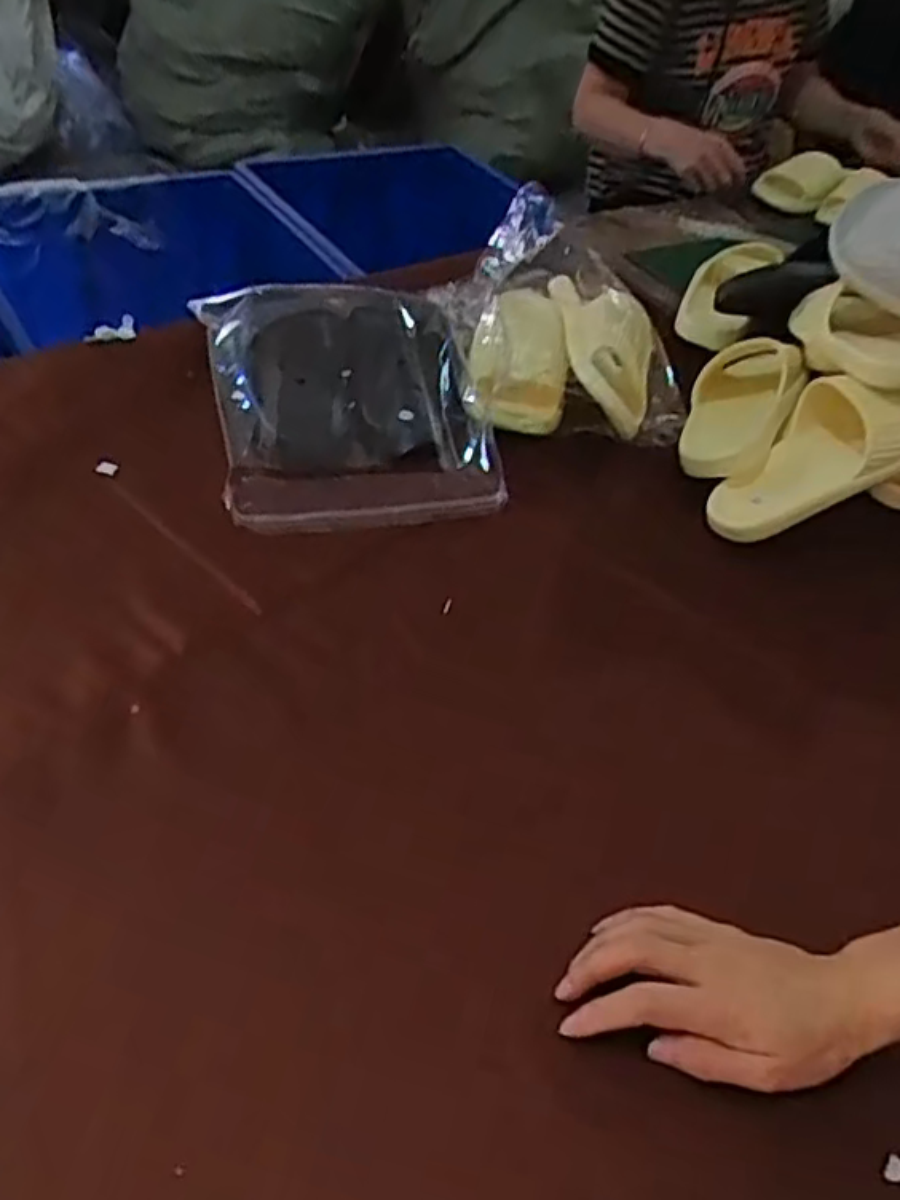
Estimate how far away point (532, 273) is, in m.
0.843
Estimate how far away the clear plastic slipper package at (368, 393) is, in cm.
83.1
